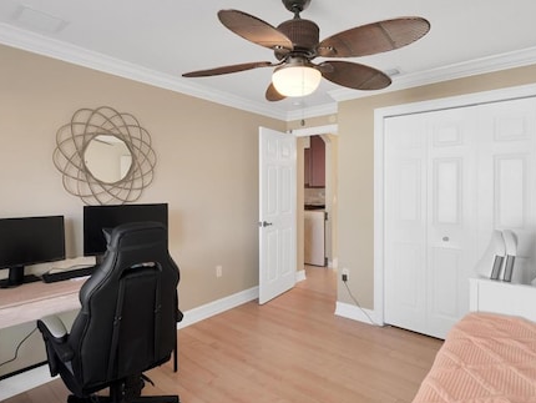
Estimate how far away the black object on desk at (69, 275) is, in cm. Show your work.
Opposite edges: (42, 278), (94, 270)
Real size ~ 35.8 cm
Size in the image = sqrt((94 - 42)**2 + (278 - 270)**2) = 53 px
Focal length ~ 320 px
Distance = focal length * real size / size in the image = 320 * 35.8 / 53 = 216.2 cm
